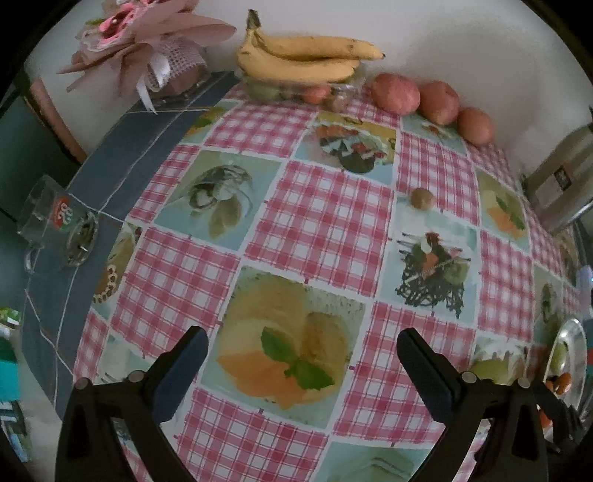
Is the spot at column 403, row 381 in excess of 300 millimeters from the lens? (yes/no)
no

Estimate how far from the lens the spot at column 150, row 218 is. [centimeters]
Somewhere near 22.0 centimeters.

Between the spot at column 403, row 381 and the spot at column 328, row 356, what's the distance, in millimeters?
75 millimeters

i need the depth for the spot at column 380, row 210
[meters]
That's 0.222 meters.

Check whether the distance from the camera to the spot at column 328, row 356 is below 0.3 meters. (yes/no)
yes

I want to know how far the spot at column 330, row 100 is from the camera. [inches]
Approximately 10.5 inches.

